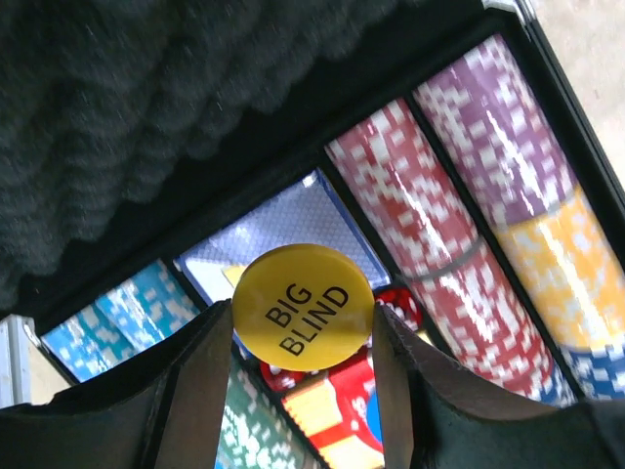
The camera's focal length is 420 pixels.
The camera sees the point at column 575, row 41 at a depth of 7.2 inches.
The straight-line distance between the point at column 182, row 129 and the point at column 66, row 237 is 3.2 inches.
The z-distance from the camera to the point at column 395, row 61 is 6.5 inches.
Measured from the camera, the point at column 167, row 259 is 8.6 inches away.
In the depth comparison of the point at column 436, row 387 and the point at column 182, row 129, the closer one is the point at column 436, row 387.
